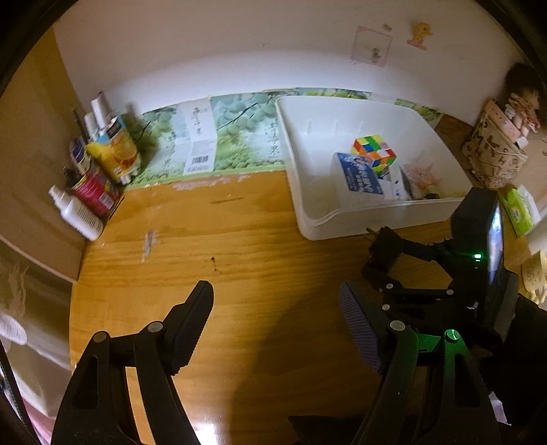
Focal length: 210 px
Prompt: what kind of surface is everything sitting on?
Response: a brown wooden-looking tabletop

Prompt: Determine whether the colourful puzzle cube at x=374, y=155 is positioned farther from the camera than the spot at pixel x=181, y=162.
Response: No.

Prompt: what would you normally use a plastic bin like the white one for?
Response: it's normally used for holding and storing loose items.

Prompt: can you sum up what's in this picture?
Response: it's a wide-angle view down at a brown tabletop with a white bin holding a few colourful items, some bottles and packages off to the left, and black gripper parts in the foreground.

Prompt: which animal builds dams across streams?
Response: the beaver

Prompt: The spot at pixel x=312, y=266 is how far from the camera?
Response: 26.4 centimetres.

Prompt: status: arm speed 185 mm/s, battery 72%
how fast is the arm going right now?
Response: 185 mm/s

